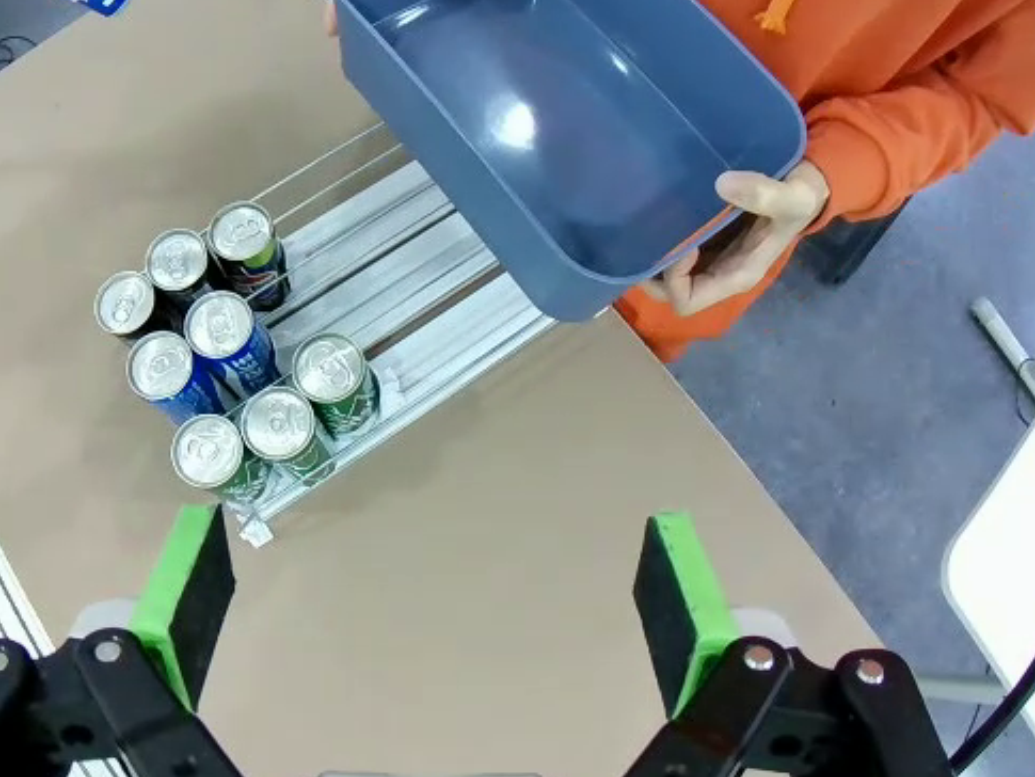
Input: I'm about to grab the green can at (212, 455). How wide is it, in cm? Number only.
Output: 4.9
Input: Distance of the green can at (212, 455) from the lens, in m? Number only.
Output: 0.510
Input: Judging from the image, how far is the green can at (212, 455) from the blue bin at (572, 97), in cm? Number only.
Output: 35.7
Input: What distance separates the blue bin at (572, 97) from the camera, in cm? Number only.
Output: 52.5
